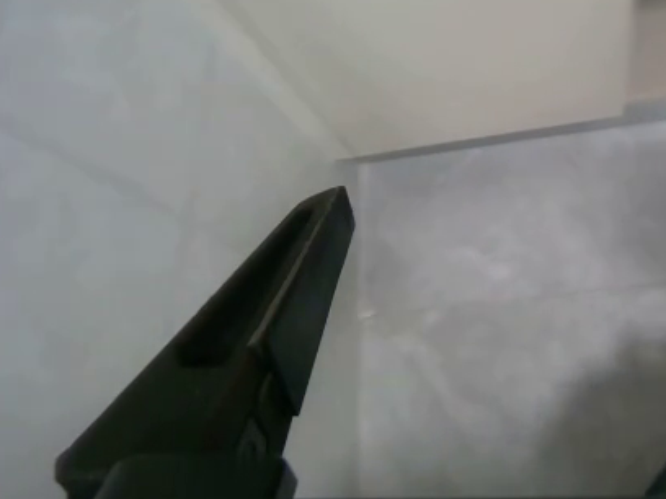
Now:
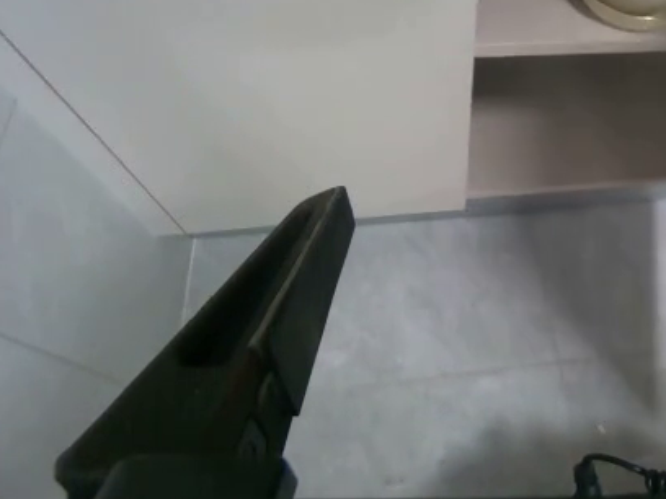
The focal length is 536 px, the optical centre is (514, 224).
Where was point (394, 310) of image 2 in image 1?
[552, 225]
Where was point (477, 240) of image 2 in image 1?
[637, 149]
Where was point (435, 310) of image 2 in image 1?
[593, 224]
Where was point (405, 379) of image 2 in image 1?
[568, 292]
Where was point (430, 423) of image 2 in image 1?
[595, 334]
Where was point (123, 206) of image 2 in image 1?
[304, 133]
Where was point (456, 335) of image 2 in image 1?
[616, 248]
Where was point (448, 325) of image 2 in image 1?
[607, 238]
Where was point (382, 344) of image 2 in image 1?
[543, 259]
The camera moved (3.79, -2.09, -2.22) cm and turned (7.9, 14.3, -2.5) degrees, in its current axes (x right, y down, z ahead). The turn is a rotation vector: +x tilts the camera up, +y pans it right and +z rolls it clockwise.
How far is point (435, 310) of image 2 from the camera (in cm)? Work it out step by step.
Match in image 1: (593, 224)
Lens distortion: small
Corrected for the turn = (593, 224) rotated by (-7.9, -14.3, 2.5) degrees = (457, 299)
Parallax in x = 457 - 435 = 22 px
Pixels from centre = 457 - 514 = -57 px
Depth = (focal length * move right - pixels from centre * move ahead) / parallax = (536 * 3.79 - (-57) * (-2.22)) / 22 = (2031.44 - 126.54) / 22 = 1904.9 / 22 = 86.6 cm
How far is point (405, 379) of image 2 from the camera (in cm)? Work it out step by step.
Match in image 1: (568, 292)
Lens distortion: small
Corrected for the turn = (568, 292) rotated by (-7.9, -14.3, 2.5) degrees = (428, 369)
Parallax in x = 428 - 405 = 23 px
Pixels from centre = 428 - 514 = -86 px
Depth = (focal length * move right - pixels from centre * move ahead) / parallax = (536 * 3.79 - (-86) * (-2.22)) / 23 = (2031.44 - 190.92) / 23 = 1840.52 / 23 = 80.0 cm
